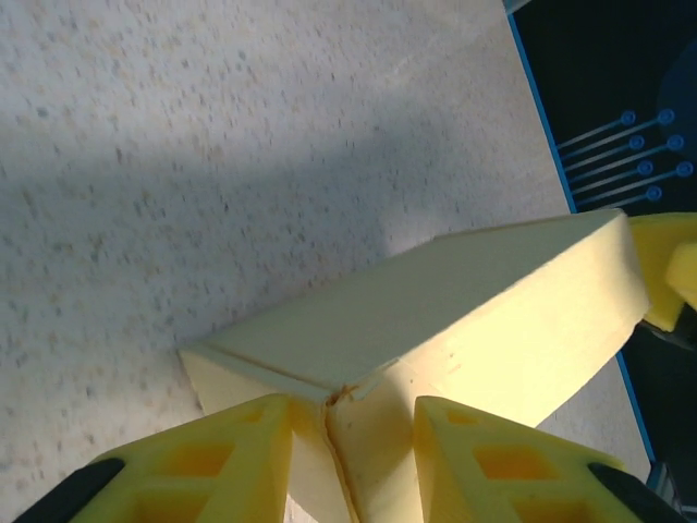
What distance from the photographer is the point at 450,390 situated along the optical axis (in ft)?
0.341

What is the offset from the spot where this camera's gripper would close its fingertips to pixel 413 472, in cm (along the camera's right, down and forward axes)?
(1.3, 1.3, 0.1)

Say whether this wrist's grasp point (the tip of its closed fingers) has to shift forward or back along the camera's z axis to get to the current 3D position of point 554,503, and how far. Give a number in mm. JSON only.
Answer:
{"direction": "back", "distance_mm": 36}

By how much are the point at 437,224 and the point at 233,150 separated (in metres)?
0.175

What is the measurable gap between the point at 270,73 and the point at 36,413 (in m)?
0.199

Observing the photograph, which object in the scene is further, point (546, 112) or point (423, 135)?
point (546, 112)

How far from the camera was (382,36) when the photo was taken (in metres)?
0.345

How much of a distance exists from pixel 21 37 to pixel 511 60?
57.3 cm

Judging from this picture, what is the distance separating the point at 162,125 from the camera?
188 millimetres

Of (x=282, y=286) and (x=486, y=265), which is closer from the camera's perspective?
(x=486, y=265)

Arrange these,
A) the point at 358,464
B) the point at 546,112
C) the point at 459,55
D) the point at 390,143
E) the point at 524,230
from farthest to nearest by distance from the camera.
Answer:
the point at 546,112
the point at 459,55
the point at 390,143
the point at 524,230
the point at 358,464

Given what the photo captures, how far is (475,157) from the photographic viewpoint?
41.1 centimetres

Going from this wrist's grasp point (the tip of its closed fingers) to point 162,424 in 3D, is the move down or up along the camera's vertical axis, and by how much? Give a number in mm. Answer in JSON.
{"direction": "down", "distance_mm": 27}

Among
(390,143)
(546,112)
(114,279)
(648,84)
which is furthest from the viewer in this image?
(546,112)

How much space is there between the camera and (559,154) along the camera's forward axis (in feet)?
2.125

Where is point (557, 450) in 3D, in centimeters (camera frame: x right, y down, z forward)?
(3.2, 2.9, 6.5)

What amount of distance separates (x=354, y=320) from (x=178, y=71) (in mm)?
151

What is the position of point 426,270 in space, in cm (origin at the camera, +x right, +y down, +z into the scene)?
(3.5, 0.4, 18.9)

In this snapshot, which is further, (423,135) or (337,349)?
(423,135)

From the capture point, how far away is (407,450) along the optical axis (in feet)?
0.306

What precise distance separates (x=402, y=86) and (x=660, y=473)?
619 mm

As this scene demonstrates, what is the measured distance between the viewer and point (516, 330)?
0.403 feet

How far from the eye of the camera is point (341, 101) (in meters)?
0.284

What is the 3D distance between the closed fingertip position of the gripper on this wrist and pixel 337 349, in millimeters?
22

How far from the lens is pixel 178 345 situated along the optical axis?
0.552 feet

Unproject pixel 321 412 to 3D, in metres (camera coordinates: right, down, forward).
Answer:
(-0.005, 0.030, 0.083)

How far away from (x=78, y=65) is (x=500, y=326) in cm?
18.6
